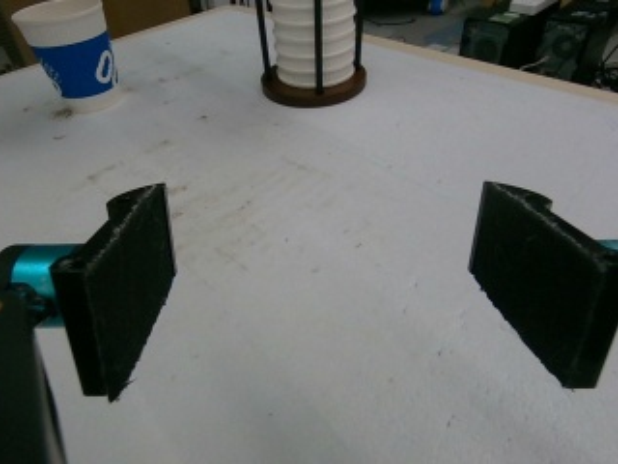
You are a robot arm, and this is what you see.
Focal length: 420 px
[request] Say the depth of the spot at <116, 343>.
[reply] 3.0 inches
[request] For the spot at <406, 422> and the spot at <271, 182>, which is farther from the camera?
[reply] The spot at <271, 182>
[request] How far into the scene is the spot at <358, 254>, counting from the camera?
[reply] 9.9 inches
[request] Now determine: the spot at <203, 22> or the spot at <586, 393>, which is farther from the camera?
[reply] The spot at <203, 22>
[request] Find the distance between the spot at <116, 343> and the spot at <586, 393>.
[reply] 7.6 inches
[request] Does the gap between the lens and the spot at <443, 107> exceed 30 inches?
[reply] No
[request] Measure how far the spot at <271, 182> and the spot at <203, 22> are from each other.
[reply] 17.8 inches
